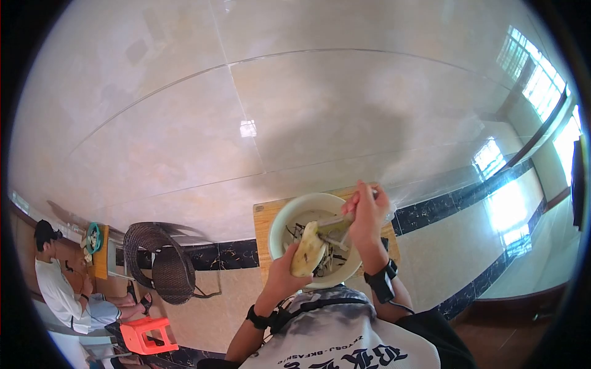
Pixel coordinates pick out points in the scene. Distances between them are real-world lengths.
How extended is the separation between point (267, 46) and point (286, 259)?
0.43m

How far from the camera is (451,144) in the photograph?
2.218 ft

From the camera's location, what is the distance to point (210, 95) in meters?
0.33

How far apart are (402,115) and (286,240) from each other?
0.64 m

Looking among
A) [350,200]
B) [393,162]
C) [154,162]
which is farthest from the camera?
[393,162]

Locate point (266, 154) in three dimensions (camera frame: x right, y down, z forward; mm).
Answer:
(-91, -84, 546)

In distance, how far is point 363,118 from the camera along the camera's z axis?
472 millimetres

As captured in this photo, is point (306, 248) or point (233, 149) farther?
point (233, 149)

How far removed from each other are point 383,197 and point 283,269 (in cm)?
26.0

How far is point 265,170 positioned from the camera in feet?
2.03

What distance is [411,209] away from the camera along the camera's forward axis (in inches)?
65.27

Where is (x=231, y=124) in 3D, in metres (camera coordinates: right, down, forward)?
(-0.155, -0.138, 0.409)

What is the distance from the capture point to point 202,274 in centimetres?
140.6

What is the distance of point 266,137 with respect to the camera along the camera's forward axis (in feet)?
1.57

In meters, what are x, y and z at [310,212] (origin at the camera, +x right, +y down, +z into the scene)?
(0.054, 0.123, 0.775)

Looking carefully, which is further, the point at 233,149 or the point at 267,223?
the point at 267,223

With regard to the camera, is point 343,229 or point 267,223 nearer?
point 343,229

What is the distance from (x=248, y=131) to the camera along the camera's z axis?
1.463ft

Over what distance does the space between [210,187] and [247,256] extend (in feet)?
3.50

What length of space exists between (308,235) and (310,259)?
0.178 feet

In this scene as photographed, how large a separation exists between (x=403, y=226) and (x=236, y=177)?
1.59 meters

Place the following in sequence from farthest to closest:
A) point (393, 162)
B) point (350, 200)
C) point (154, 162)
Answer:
point (393, 162) > point (154, 162) > point (350, 200)

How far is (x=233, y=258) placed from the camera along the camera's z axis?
4.912 ft
